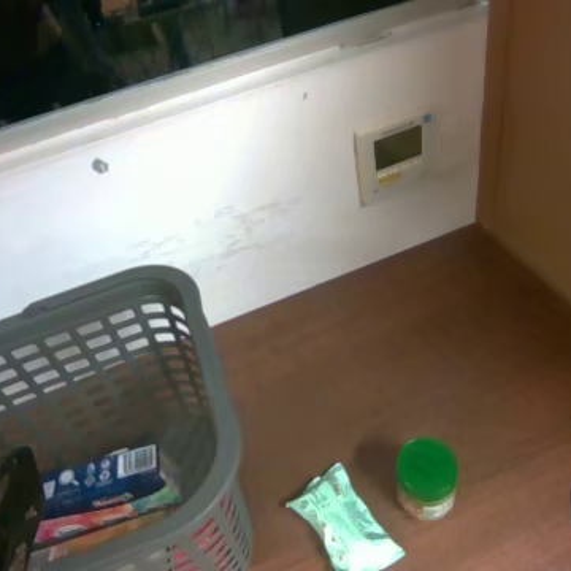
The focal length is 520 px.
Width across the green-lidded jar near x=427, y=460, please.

62 millimetres

